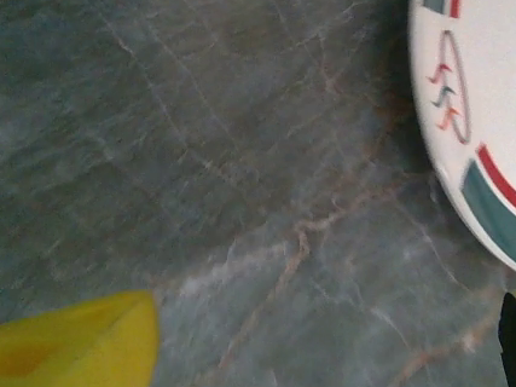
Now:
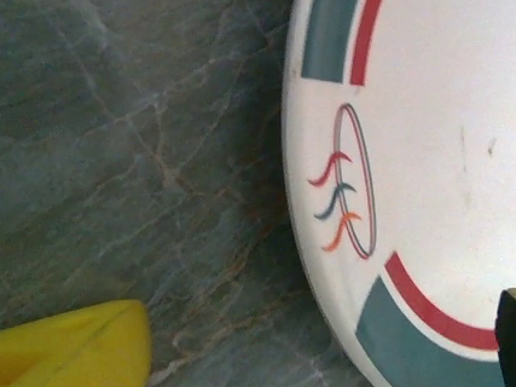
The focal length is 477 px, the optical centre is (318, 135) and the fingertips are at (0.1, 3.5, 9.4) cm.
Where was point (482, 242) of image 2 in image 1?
out of view
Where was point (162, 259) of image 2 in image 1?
[325, 141]
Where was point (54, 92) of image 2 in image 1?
[262, 25]
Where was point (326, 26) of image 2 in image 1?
out of view
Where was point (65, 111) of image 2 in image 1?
[269, 38]
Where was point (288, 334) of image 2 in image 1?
[406, 205]
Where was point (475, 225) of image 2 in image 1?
out of view
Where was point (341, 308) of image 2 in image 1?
[450, 171]
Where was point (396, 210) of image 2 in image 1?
[484, 113]
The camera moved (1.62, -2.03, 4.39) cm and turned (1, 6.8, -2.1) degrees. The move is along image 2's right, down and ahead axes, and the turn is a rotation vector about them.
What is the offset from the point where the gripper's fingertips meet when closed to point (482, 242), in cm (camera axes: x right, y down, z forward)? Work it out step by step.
In image 1: out of view, so can't triangulate
Depth by eye ≈ 12.9 cm
Right of the camera = (x − centre x) × depth / focal length = (482 − 318) × 12.9 / 477 = 4.4 cm
Down from the camera = (y − centre y) × depth / focal length = (242 − 135) × 12.9 / 477 = 2.9 cm
Offset = (right, down, depth) − fingertips = (4.4, 2.9, 12.9) − (0.1, 3.5, 9.4) = (4.3, -0.6, 3.5) cm
Between the fingers? no
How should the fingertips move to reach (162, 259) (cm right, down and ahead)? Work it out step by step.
In image 1: (325, 141)
Lens distortion: small
Corrected for the turn = (325, 141) rotated by (-1, -6.8, 2.1) degrees = (268, 149)
Shift in y = 149 − 259 = -110 px
Pixels from centre = 149 − 135 = 14 px
Depth = (focal length × move down − pixels from centre × move ahead) / shift = (477 × (-2.03) − 14 × 4.39) / (-110) = (-968.31 − 61.46) / (-110) = -1029.77 / (-110) = 9.4 cm
Right of the camera = (x − centre x) × depth / focal length = (162 − 318) × 9.4 / 477 = -3.1 cm
Down from the camera = (y − centre y) × depth / focal length = (259 − 135) × 9.4 / 477 = 2.4 cm
Offset = (right, down, depth) − fingertips = (-3.1, 2.4, 9.4) − (0.1, 3.5, 9.4) = (-3.2, -1.1, 0.0) cm
Between the fingers? maybe
